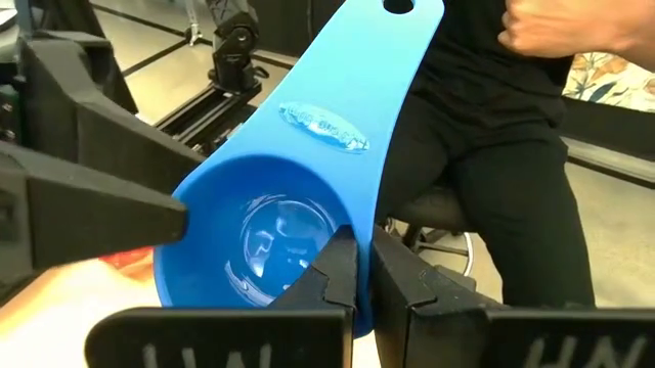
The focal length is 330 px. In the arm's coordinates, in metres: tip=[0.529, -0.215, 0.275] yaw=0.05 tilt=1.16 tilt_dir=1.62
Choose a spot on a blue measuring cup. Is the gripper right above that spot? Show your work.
Blue measuring cup: at (285, 185)
Going straight down, the gripper lands at: (360, 244)
Error right in the picture ≈ -0.026 m
Error up in the picture ≈ 0.020 m
Picture right, in the arm's axes = (cos(yaw), sin(yaw)) = (cos(0.05), sin(0.05)) = (0.999, 0.050)
Picture up, in the arm's axes = (-sin(yaw), cos(yaw)) = (-0.050, 0.999)
Move = error right × picture right + error up × picture up = -0.026 × (0.999, 0.050) + 0.020 × (-0.050, 0.999) = (-0.027, 0.019) m
Target = tip + move = (0.529, -0.215) + (-0.027, 0.019) = (0.502, -0.196) m
Distance to move = √((-0.027)² + 0.019²) = 0.033 m
Lined up (within 0.02 m)? 0.033 ≥ 0.02, so no
